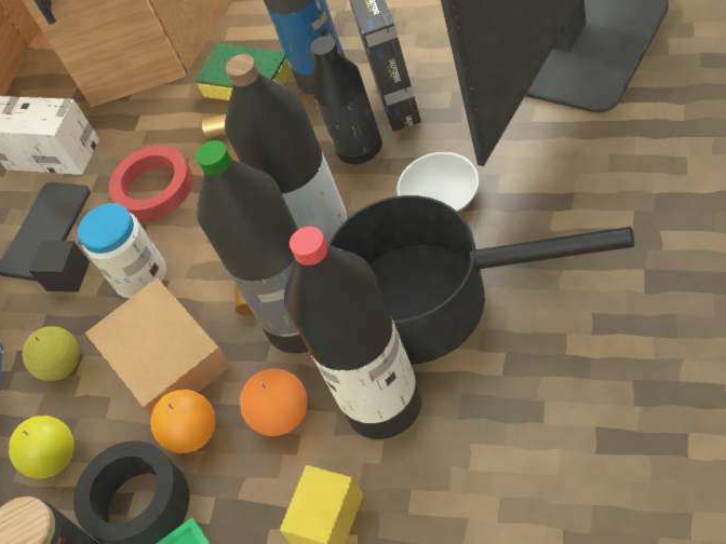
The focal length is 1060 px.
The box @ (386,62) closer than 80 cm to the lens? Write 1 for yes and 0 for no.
0
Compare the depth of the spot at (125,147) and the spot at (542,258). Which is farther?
The spot at (125,147)
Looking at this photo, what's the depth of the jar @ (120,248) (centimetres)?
125 cm
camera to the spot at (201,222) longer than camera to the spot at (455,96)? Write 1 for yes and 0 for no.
0
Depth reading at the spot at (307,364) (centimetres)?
122 cm
